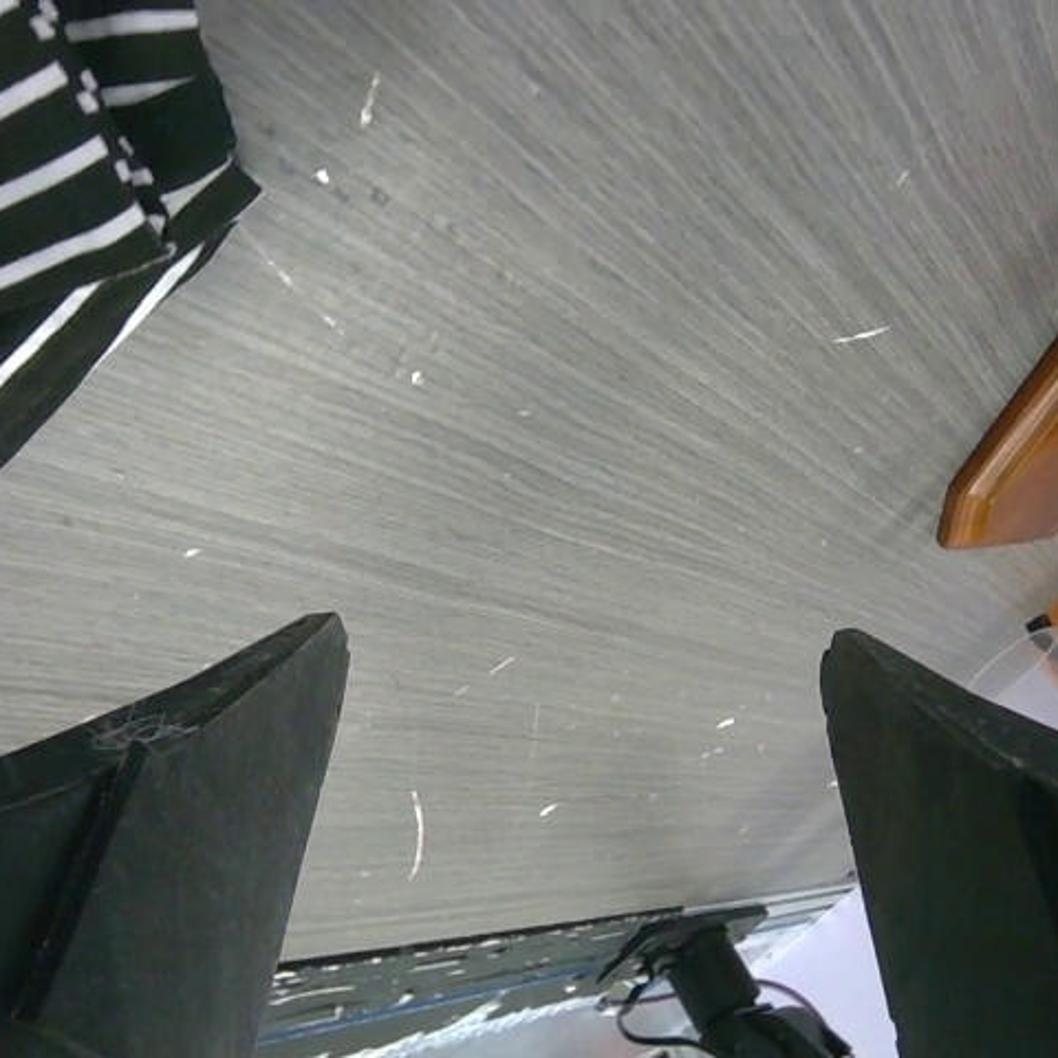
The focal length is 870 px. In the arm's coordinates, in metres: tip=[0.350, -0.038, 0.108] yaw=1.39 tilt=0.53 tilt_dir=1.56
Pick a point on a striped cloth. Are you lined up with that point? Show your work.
Striped cloth: at (67, 181)
Spot straight below the gripper: (385, 351)
Gap right in the image ≈ -0.050 m
Gap up in the image ≈ 0.065 m
Image right, in the arm's axes = (cos(yaw), sin(yaw)) = (cos(1.39), sin(1.39)) = (0.180, 0.984)
Image up, in the arm's axes = (-sin(yaw), cos(yaw)) = (-0.984, 0.180)
Move = gap right × image right + gap up × image up = -0.050 × (0.180, 0.984) + 0.065 × (-0.984, 0.180) = (-0.073, -0.037) m
New position = tip + move = (0.350, -0.038) + (-0.073, -0.037) = (0.277, -0.075) m
Length of the move = √((-0.073)² + (-0.037)²) = 0.082 m
Lined up (within 0.02 m)? 0.082 ≥ 0.02, so no
